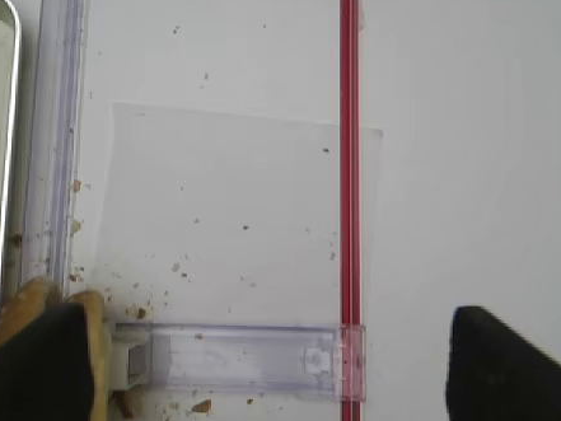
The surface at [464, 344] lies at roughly 0.110 meters from the camera.
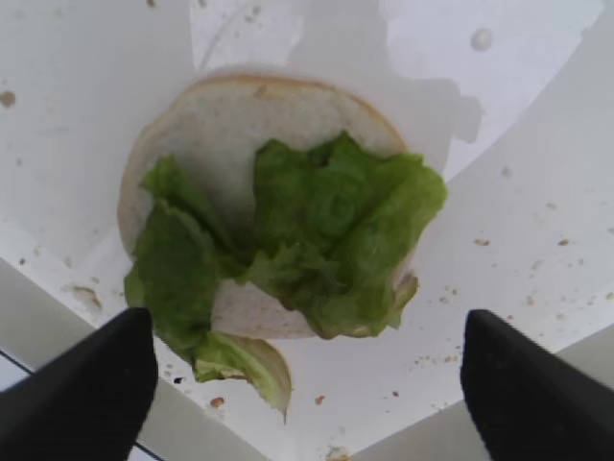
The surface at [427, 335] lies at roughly 0.182 meters from the camera.
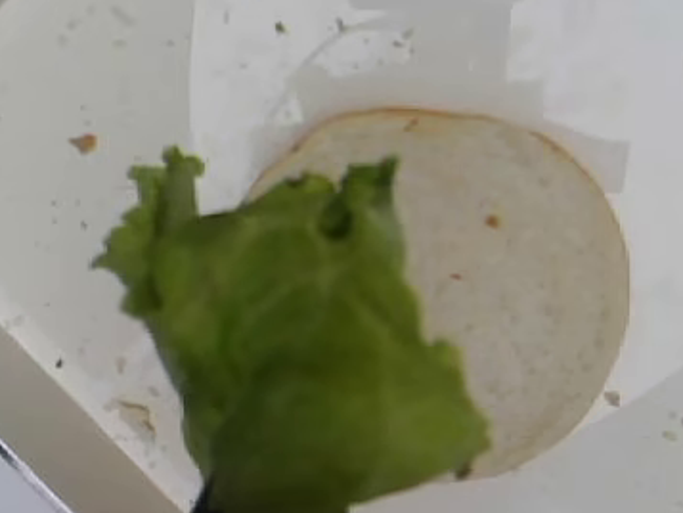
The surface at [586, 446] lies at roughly 0.239 meters from the camera.
